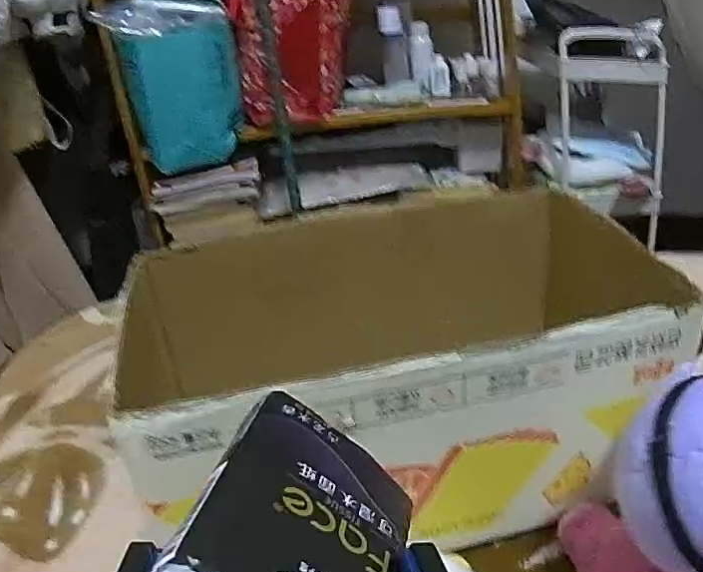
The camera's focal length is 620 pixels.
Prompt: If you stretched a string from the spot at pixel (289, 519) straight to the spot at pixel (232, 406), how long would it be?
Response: They're about 9.4 centimetres apart.

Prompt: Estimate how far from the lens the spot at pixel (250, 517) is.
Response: About 9.9 centimetres.

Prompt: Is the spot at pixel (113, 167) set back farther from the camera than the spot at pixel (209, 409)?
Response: Yes.

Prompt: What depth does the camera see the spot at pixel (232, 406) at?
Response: The depth is 19.4 centimetres.

